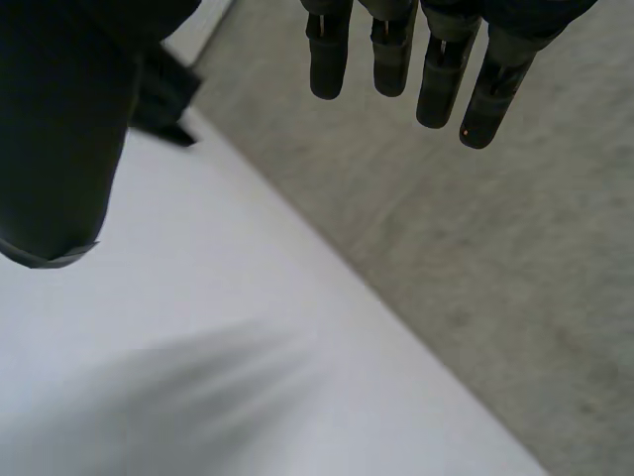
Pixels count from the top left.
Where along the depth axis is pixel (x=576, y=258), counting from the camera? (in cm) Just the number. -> 55.3
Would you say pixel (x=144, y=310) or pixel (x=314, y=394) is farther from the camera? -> pixel (x=314, y=394)
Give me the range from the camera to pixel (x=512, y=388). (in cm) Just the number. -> 58.5
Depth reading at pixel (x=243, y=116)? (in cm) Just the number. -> 83.3
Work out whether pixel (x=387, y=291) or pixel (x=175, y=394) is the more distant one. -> pixel (x=387, y=291)
